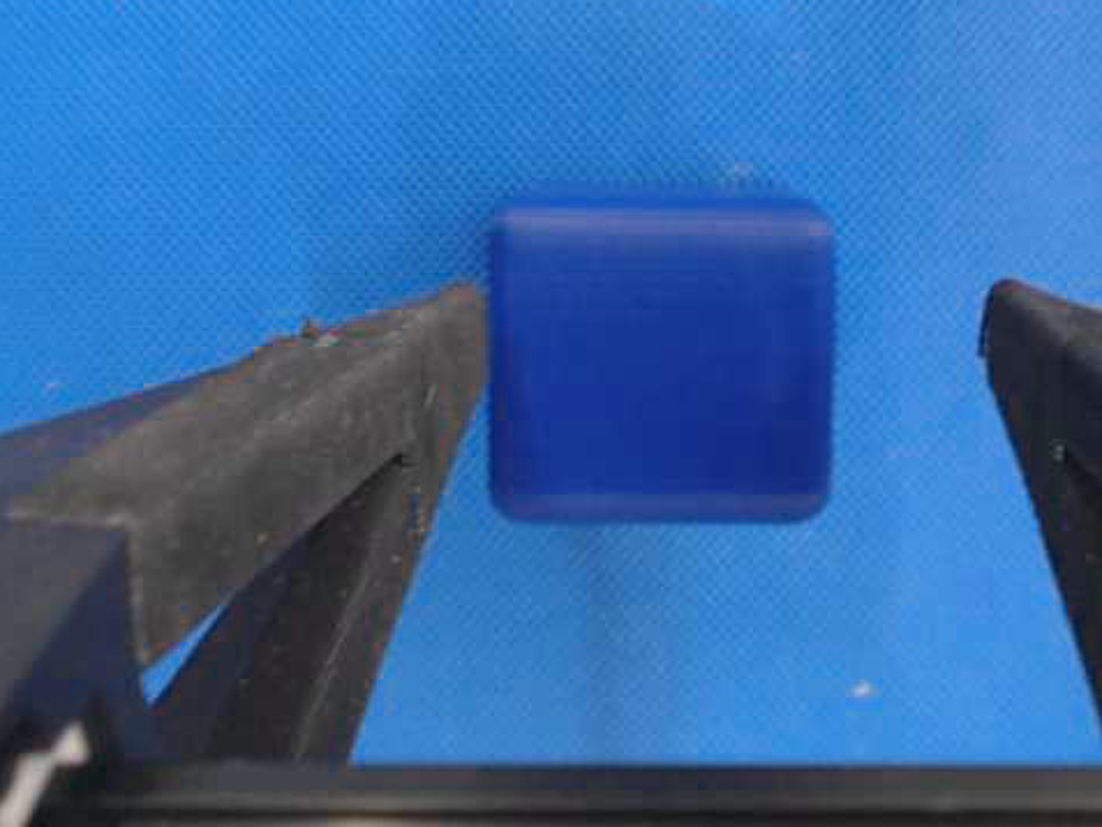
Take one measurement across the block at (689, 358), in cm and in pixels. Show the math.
True size ≈ 3.9 cm
Edges: (490, 358), (835, 358)
Size in the image = 835 - 490 = 345 px
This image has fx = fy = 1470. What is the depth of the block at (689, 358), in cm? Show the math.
Depth = focal length · true size / size in the image = 1470 · 3.9 / 345 = 16.6 cm
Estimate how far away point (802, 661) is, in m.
0.210
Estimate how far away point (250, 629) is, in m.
0.131
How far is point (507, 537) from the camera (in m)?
0.206
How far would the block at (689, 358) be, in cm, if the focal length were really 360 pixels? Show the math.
Depth = focal length · true size / size in the image = 360 · 3.9 / 345 = 4.1 cm
